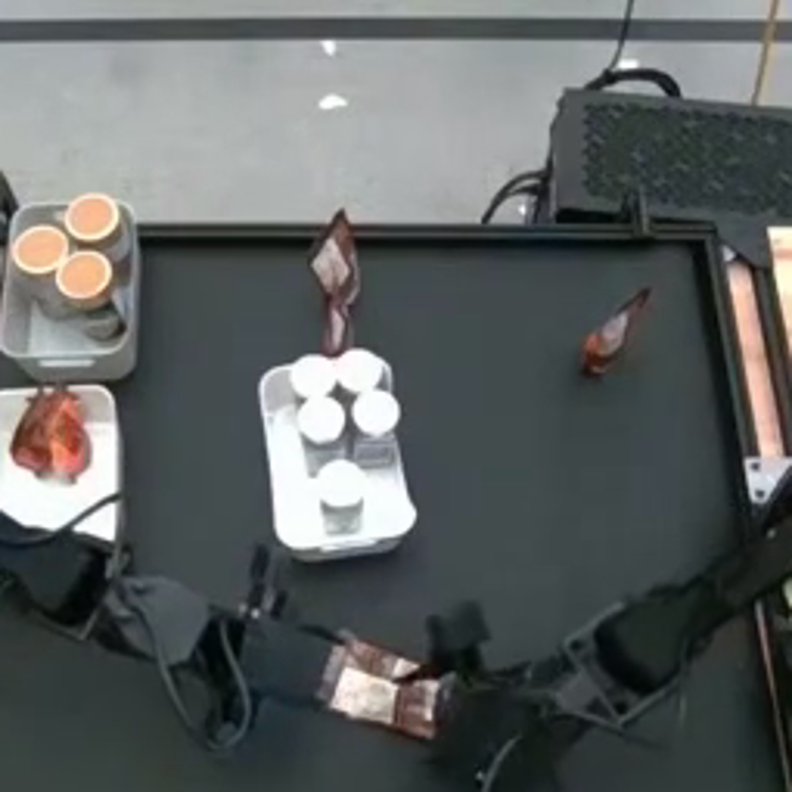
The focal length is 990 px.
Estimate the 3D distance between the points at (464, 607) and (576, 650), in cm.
13.0
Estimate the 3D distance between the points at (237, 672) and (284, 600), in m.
0.10
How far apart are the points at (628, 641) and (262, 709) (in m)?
0.30
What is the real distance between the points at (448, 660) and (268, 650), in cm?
18.3
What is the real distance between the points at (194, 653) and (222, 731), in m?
0.07
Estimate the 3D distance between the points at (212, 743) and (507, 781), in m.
0.25
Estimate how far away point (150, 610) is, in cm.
73.5
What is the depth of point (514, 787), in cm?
84.1
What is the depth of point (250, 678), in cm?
77.1
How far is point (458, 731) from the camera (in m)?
0.80
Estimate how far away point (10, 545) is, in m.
0.75
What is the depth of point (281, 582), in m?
0.83
